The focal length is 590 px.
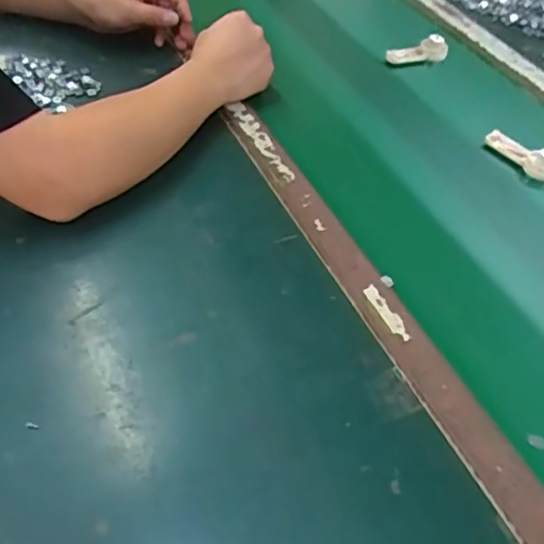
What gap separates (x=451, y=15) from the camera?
3.181 feet

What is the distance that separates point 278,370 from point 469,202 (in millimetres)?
388

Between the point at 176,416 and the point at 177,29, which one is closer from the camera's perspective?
the point at 176,416

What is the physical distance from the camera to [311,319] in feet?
1.69

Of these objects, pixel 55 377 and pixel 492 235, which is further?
pixel 492 235

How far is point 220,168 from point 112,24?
0.978 ft

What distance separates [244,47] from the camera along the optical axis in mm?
692

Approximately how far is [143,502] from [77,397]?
0.10 meters

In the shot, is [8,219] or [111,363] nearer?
[111,363]

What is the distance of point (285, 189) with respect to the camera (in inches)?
24.85

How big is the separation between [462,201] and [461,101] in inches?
5.72

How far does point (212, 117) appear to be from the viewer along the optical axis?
0.69 meters

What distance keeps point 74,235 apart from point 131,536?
292 millimetres

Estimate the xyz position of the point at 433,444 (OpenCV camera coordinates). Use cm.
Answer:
(11.9, 12.9, 44.2)

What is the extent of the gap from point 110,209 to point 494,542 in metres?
0.44

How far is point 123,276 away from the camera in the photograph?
0.52 meters

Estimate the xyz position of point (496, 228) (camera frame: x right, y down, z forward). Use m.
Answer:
(0.264, -0.050, 0.719)

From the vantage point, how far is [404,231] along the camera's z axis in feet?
2.62

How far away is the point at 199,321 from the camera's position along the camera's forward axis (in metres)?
0.50

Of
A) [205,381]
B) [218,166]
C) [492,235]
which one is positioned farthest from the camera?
[492,235]

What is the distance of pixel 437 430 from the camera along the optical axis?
0.45m

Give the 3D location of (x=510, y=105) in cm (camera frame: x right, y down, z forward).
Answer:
(30.3, -21.1, 78.3)

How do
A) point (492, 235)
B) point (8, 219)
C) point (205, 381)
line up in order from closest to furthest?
point (205, 381) < point (8, 219) < point (492, 235)
